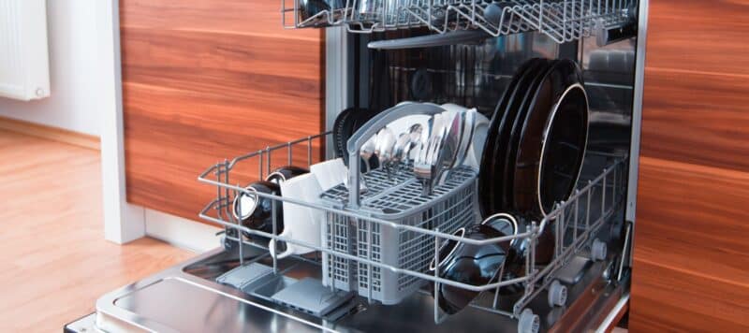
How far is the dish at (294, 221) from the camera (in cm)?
89.3
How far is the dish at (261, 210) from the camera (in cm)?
94.3
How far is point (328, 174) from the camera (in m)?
0.93
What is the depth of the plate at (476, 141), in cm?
101.0
